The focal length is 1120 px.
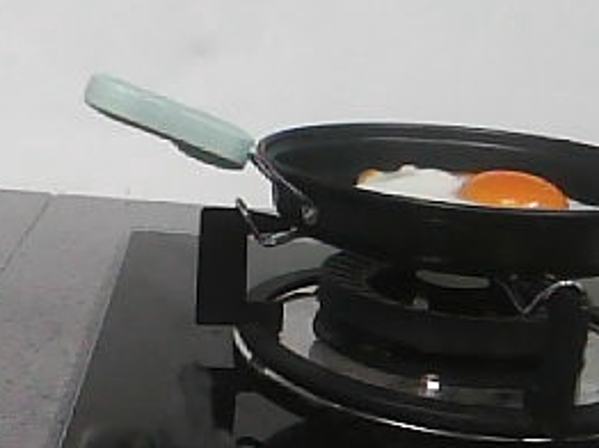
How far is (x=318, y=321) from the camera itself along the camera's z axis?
0.466 m

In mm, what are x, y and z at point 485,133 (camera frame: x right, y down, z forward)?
(85, -41, 533)

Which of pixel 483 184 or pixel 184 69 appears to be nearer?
pixel 483 184

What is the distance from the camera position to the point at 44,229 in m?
0.647

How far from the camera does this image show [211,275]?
0.453m

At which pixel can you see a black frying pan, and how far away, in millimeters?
[465,234], 382 millimeters

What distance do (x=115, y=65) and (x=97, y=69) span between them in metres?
0.012

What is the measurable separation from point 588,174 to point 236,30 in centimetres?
29.5

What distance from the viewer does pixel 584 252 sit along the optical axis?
1.285ft

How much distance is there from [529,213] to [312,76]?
14.67 inches

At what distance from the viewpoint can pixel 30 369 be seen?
44.1 cm

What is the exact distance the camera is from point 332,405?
1.353 feet

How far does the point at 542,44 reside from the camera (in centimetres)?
73.8

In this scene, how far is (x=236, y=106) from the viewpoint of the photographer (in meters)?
0.737

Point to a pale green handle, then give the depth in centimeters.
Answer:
(168, 120), 38.0 centimeters

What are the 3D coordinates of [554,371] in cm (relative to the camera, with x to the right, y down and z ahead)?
(8.7, 5.1, 39.9)

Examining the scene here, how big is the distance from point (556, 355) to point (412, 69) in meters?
0.371

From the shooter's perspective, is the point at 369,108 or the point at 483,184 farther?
the point at 369,108
